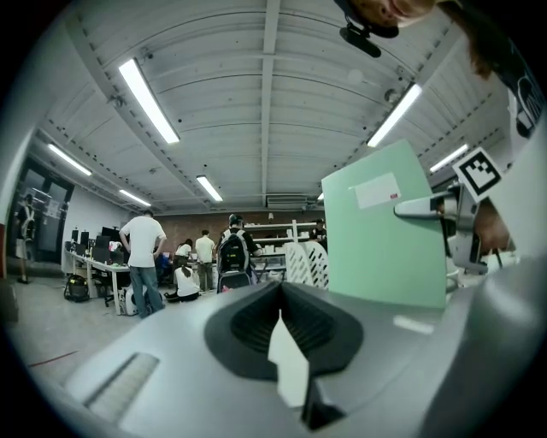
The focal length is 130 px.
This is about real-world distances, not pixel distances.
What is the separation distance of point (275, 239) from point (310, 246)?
11.060 ft

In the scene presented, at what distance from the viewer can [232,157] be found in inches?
90.92

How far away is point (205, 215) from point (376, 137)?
4960 millimetres

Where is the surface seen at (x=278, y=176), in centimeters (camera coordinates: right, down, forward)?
(5.5, -103.4, 307.0)

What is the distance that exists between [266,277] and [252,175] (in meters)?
2.61

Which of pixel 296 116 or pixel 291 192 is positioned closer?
pixel 296 116

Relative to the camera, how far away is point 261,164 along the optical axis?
2.37 metres

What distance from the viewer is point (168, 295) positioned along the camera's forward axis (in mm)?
2043

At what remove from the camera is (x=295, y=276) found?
1.148 feet

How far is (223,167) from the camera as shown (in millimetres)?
2545

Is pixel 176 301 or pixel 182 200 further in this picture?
pixel 182 200

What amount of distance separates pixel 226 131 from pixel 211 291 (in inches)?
144.67

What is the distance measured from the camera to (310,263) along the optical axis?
31.0 centimetres

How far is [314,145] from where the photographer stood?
2126 mm

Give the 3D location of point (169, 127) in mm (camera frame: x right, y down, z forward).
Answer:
(-1289, -1105, 1105)

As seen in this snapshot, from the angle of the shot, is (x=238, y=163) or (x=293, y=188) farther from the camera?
(x=293, y=188)

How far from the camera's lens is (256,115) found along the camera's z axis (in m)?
1.53

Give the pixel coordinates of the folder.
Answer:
[385, 230]
